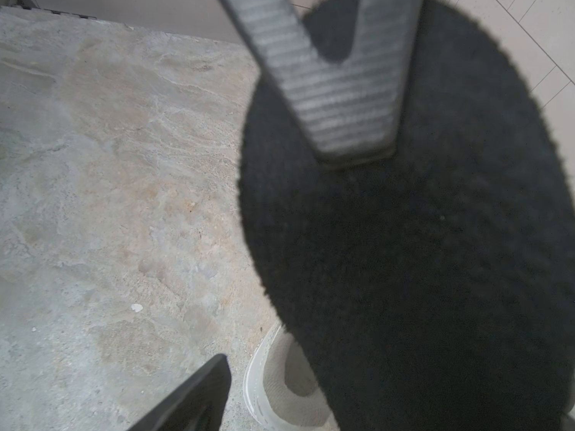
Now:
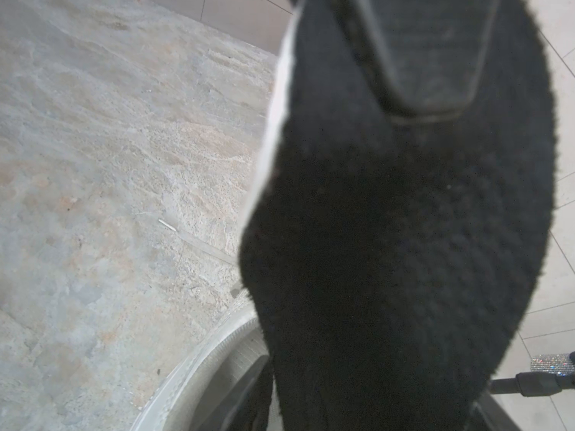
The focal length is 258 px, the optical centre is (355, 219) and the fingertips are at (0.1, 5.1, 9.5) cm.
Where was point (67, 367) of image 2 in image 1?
[203, 322]
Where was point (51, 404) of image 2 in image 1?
[196, 347]
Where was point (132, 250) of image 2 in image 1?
[233, 238]
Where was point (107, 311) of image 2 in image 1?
[222, 283]
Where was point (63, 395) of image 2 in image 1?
[202, 342]
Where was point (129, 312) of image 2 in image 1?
[237, 284]
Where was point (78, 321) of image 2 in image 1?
[205, 290]
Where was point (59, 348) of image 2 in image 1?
[196, 309]
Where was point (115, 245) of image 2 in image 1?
[222, 235]
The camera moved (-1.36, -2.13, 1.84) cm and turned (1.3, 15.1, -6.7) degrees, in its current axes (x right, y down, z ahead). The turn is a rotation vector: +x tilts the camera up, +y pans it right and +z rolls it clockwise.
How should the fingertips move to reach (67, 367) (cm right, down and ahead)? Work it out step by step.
In image 1: (203, 322)
Lens distortion: small
Corrected for the turn = (203, 322) rotated by (-1.3, -15.1, 6.7) degrees = (73, 327)
Shift in y = 327 − 367 = -40 px
Pixels from centre = 327 − 219 = 108 px
Depth = (focal length × move down − pixels from centre × move ahead) ÷ shift = (258 × (-2.13) − 108 × 1.84) ÷ (-40) = (-549.54 − 198.72) ÷ (-40) = -748.26 ÷ (-40) = 18.7 cm
Right of the camera ≈ -20.9 cm
Down from the camera ≈ 10.0 cm
Offset = (right, down, depth) − fingertips = (-20.9, 10.0, 18.7) − (0.1, 5.1, 9.5) = (-21.0, 4.9, 9.2) cm
Between the fingers? no
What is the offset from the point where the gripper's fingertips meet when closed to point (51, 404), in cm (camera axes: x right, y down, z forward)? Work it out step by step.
In image 1: (196, 347)
Lens distortion: small
Corrected for the turn = (196, 347) rotated by (-1.3, -15.1, 6.7) degrees = (57, 359)
Shift in y = 359 − 404 = -45 px
Pixels from centre = 359 − 219 = 140 px
Depth = (focal length × move down − pixels from centre × move ahead) ÷ shift = (258 × (-2.13) − 140 × 1.84) ÷ (-45) = (-549.54 − 257.6) ÷ (-45) = -807.14 ÷ (-45) = 17.9 cm
Right of the camera ≈ -21.2 cm
Down from the camera ≈ 12.0 cm
Offset = (right, down, depth) − fingertips = (-21.2, 12.0, 17.9) − (0.1, 5.1, 9.5) = (-21.3, 6.9, 8.4) cm
Between the fingers? no
